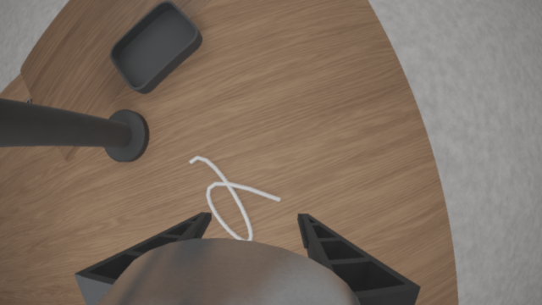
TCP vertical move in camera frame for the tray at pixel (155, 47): up
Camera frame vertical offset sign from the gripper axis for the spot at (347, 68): up
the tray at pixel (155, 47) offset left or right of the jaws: 19.4 centimeters left
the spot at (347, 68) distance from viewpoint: 39.8 centimeters
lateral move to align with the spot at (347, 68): 13.9 centimeters right
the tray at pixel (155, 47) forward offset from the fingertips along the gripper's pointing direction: 26.6 centimeters
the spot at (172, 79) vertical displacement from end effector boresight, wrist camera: 12.8 centimeters up
